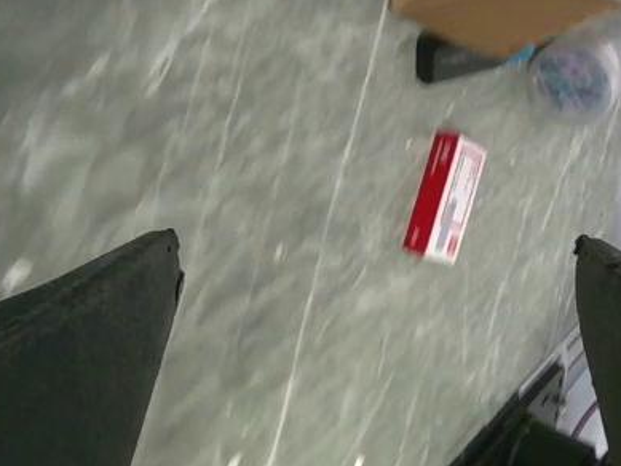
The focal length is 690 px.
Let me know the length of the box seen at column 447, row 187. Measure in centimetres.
6.9
